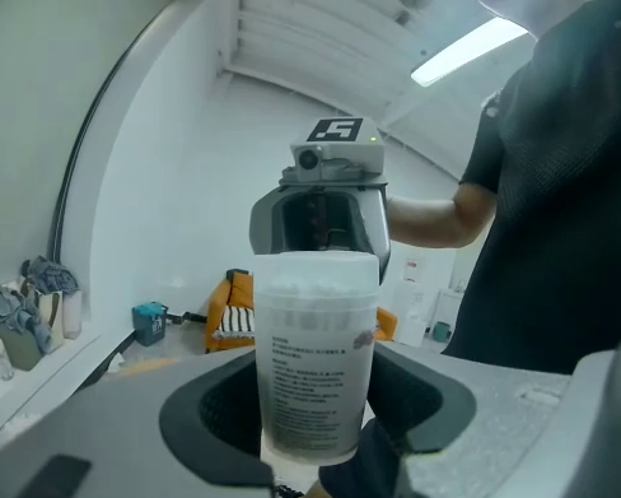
Prompt: Less than 0.5 feet between the lens and the spot at pixel (334, 367)? Return a boolean.
Response: True

Prompt: Can you estimate how far the spot at pixel (214, 189) is from the spot at pixel (146, 299)? Use feet. Tell me briefly.
Response: Best guess: 4.0 feet.

Prompt: Camera-wise, the spot at pixel (146, 299) or the spot at pixel (318, 338), which is closer? Tell me briefly.
Response: The spot at pixel (318, 338) is in front.

Prompt: What distance separates the spot at pixel (391, 298) from the camera? Use feet. Tell me briefly.
Response: I'd say 8.2 feet.

Prompt: Which sits closer to the camera, the spot at pixel (331, 335) or the spot at pixel (201, 292), in this frame? Tell me briefly.
Response: Closer: the spot at pixel (331, 335)

Prompt: From the spot at pixel (331, 335), how far is the spot at pixel (391, 298)? Use feet. Tell me briefly.
Response: approx 9.0 feet

